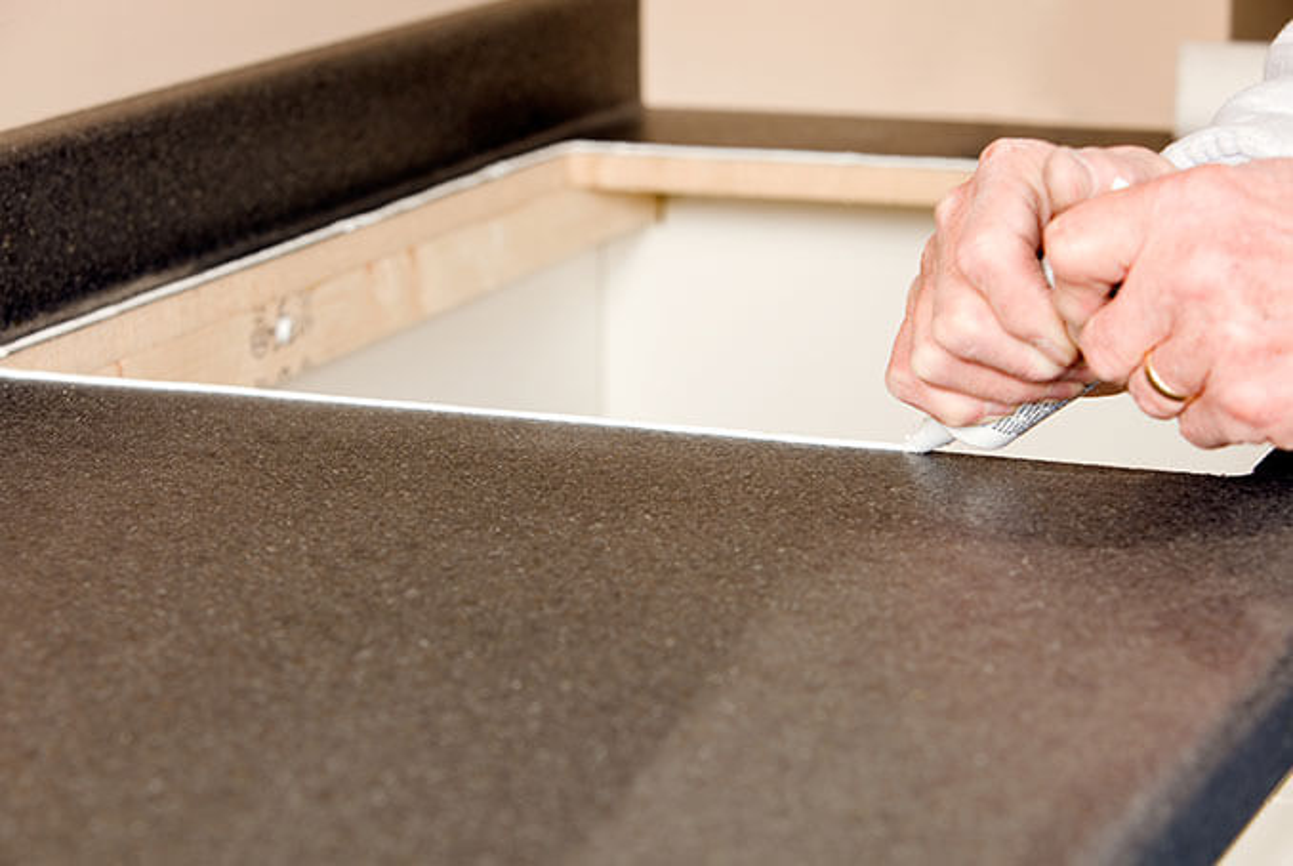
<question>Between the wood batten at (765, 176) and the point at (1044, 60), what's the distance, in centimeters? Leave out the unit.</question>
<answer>30.2</answer>
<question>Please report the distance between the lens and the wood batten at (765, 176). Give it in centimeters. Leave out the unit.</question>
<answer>197.0</answer>
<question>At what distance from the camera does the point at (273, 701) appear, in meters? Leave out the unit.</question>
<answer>1.140</answer>
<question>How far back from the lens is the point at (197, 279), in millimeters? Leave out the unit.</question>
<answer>1627</answer>
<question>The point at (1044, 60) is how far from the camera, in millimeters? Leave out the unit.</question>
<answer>2144</answer>
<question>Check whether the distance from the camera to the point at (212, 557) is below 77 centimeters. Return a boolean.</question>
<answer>false</answer>
